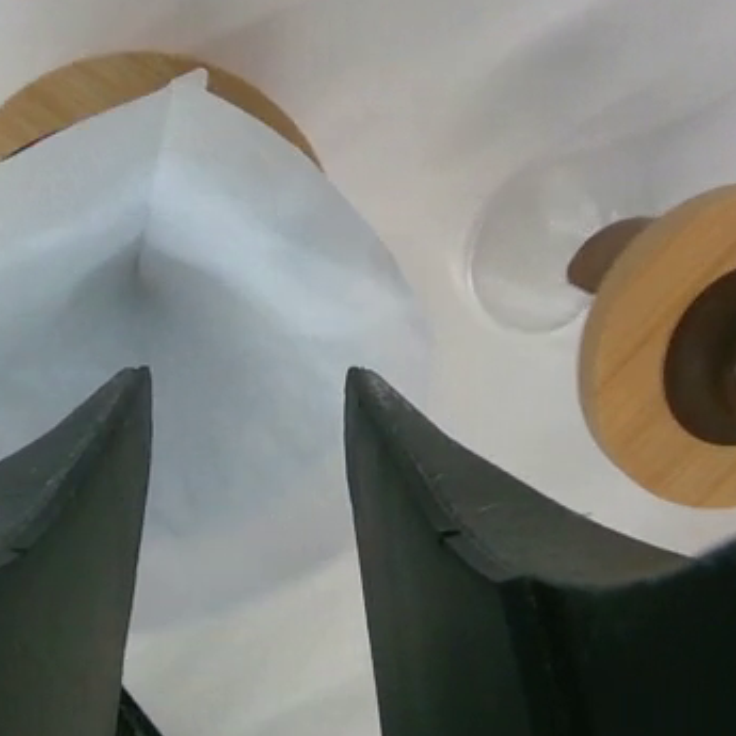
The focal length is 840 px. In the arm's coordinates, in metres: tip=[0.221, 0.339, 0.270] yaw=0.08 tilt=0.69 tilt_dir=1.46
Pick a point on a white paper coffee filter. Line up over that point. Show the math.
White paper coffee filter: pixel (165, 235)
Spot straight below the gripper: (214, 313)
Offset right in the picture: about -0.011 m
Offset up in the picture: about 0.020 m
Picture right, in the arm's axes = (cos(yaw), sin(yaw)) = (cos(0.08), sin(0.08)) = (0.997, 0.080)
Picture up, in the arm's axes = (-sin(yaw), cos(yaw)) = (-0.080, 0.997)
Move = offset right * picture right + offset up * picture up = -0.011 * (0.997, 0.080) + 0.020 * (-0.080, 0.997) = (-0.013, 0.019) m
New position = tip + move = (0.221, 0.339) + (-0.013, 0.019) = (0.208, 0.358) m
Distance to move = sqrt((-0.013)^2 + 0.019^2) = 0.023 m
Lined up to begin with (within 0.02 m)? 0.023 >= 0.02, so no
